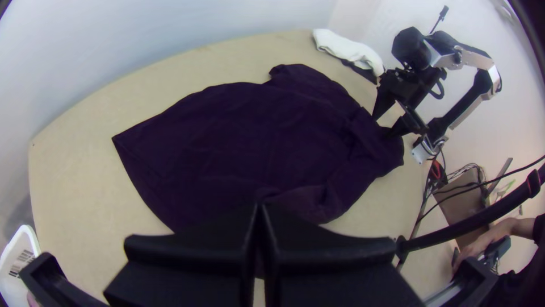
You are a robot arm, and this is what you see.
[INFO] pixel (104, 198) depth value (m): 0.252
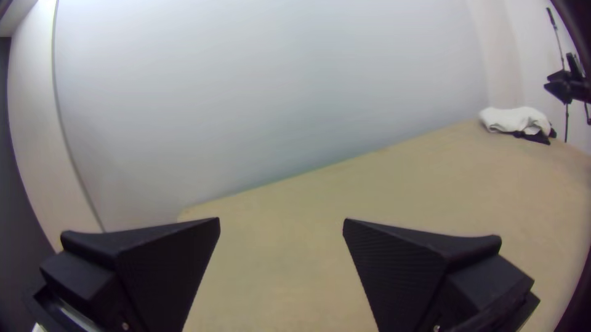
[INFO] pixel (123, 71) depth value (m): 0.444
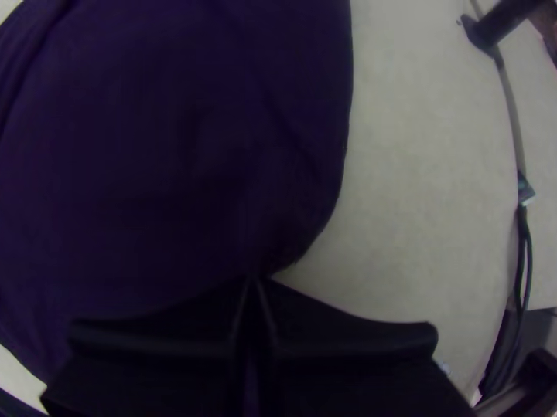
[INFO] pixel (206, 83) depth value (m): 0.129
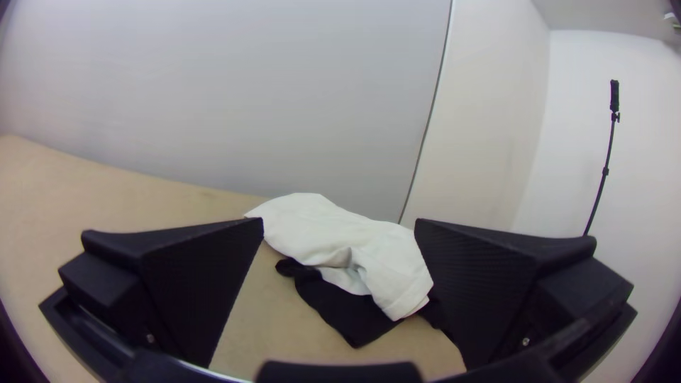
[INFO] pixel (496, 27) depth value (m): 0.740
